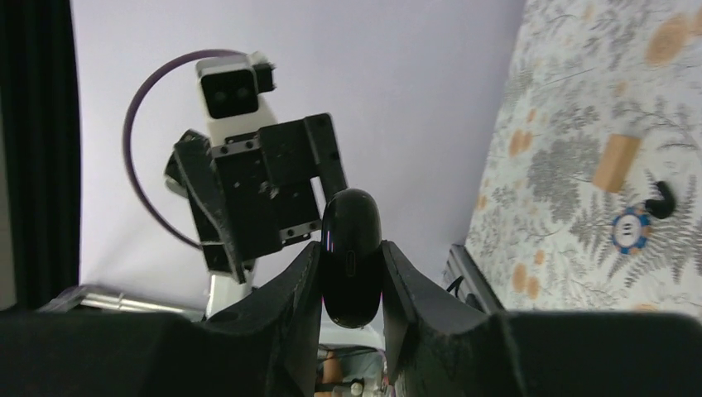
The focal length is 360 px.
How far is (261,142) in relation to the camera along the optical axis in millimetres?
289

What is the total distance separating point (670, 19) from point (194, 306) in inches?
40.20

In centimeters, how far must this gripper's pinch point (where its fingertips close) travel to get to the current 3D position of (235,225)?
16.6

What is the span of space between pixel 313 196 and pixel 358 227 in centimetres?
18.5

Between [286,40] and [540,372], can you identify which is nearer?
[540,372]

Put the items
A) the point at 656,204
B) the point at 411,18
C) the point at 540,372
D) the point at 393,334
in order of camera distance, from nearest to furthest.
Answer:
the point at 540,372, the point at 393,334, the point at 656,204, the point at 411,18

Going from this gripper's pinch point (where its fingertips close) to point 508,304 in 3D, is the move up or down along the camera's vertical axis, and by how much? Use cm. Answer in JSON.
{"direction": "down", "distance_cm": 12.5}

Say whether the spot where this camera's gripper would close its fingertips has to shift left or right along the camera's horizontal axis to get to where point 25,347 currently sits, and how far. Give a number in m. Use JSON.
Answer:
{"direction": "left", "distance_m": 0.029}

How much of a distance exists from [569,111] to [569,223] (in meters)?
0.140

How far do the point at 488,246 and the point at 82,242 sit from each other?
38.16 inches

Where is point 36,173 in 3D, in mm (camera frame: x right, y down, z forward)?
(-1726, -159, 1924)

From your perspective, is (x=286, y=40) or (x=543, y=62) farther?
(x=286, y=40)

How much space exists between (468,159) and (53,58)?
2.185m

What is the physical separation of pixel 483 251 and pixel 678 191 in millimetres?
383

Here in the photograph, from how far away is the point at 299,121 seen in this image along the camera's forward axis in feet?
0.963

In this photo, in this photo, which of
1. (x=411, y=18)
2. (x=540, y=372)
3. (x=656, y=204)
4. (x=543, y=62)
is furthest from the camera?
(x=411, y=18)

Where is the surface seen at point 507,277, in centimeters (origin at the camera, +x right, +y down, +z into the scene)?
(22.3, 10.9, 51.9)

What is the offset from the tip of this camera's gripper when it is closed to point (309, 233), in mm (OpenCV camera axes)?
(-39, 9, 165)

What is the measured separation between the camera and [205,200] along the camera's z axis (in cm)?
24.6

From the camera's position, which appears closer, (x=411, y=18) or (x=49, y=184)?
(x=411, y=18)

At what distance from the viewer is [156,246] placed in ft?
2.925

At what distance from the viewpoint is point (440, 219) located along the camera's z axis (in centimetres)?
83.3

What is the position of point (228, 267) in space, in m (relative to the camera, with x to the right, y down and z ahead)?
(-0.094, 0.048, 0.265)

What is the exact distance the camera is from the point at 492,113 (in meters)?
0.763

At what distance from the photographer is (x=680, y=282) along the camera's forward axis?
247 mm

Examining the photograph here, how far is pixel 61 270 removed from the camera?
2.210 metres

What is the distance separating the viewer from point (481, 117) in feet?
2.515
